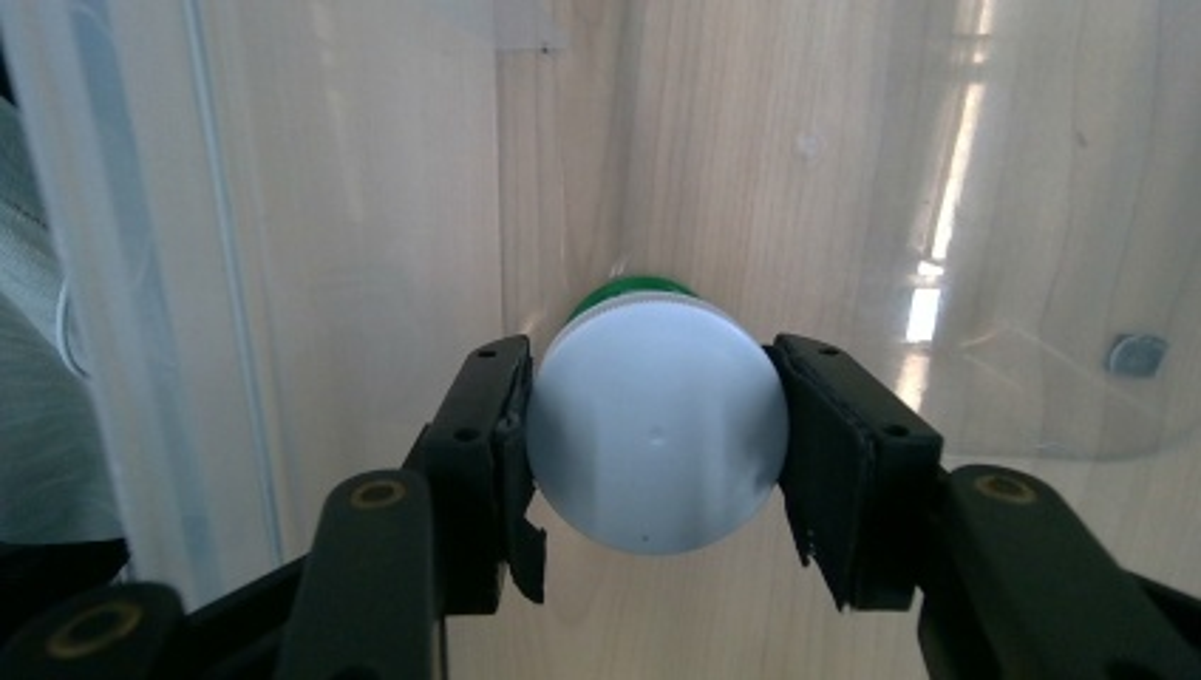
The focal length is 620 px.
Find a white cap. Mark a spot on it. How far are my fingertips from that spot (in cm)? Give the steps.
Where the fingertips would meet: at (647, 387), depth ≈ 11.2 cm
White cap: at (655, 432), depth ≈ 8.9 cm
Forward = object depth - fingertip depth = 8.9 - 11.2 = -2.3 cm
Right of the fingertips ≈ -0.1 cm
Down from the fingertips ≈ 0.5 cm
Straight-line distance = sqrt(forward^2 + right^2 + down^2) = sqrt((-2.3)^2 + (-0.1)^2 + 0.5^2) = 2.4 cm
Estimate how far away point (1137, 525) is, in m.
0.15
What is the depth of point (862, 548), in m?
0.07
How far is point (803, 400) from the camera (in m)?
0.09
